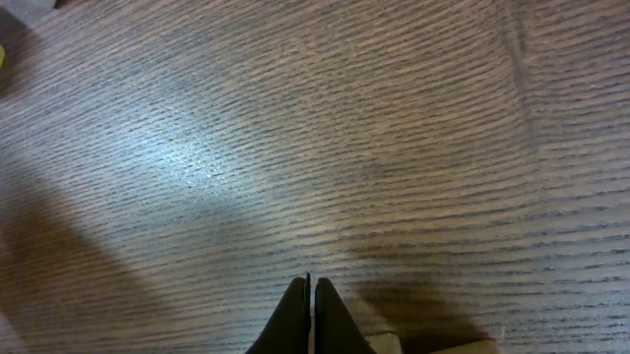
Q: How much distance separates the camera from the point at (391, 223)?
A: 0.105 meters.
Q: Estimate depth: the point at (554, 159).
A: 0.090 meters.
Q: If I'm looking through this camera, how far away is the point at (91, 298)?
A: 0.148 meters.
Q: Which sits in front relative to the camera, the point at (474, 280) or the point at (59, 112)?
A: The point at (474, 280).
